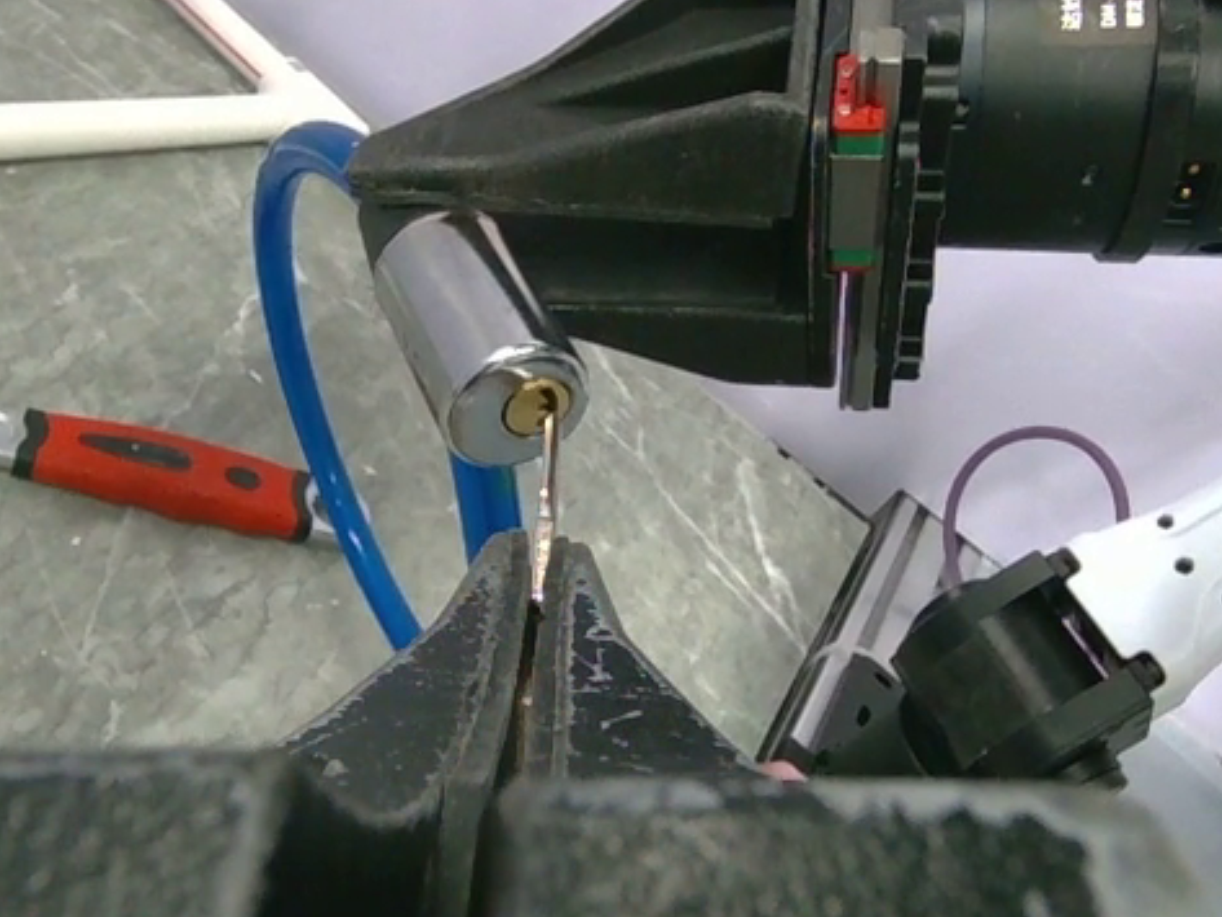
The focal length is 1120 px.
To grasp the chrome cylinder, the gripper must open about 0.022 meters.
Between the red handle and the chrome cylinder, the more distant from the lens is the red handle.
